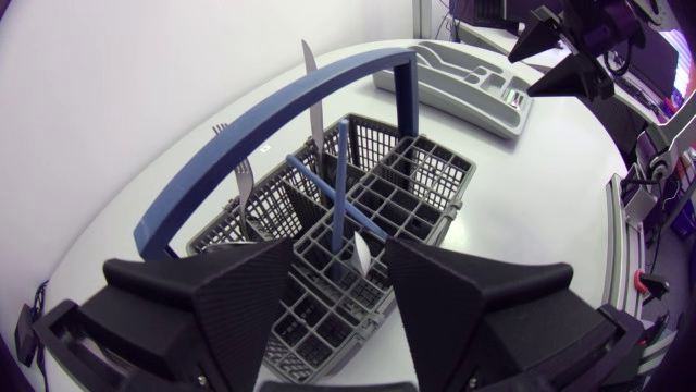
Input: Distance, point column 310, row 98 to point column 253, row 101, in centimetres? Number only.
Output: 53.9
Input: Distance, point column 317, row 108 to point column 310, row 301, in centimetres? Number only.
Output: 16.5
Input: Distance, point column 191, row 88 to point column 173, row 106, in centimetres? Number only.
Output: 6.5
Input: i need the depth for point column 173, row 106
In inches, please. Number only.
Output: 19.6
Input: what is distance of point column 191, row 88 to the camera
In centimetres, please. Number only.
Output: 52.0
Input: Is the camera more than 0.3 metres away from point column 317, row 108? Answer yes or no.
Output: no
